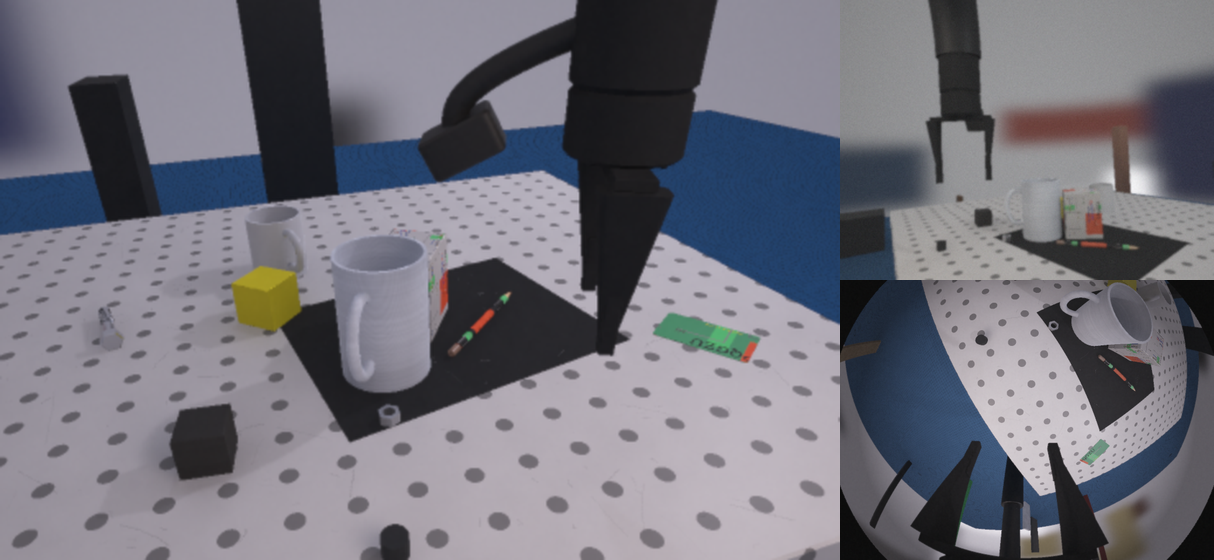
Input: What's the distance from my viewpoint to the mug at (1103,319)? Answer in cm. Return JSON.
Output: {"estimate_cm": 8.6}
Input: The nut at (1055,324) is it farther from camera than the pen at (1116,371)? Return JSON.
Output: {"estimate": false}
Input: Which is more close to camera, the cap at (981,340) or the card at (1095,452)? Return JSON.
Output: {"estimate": "cap"}
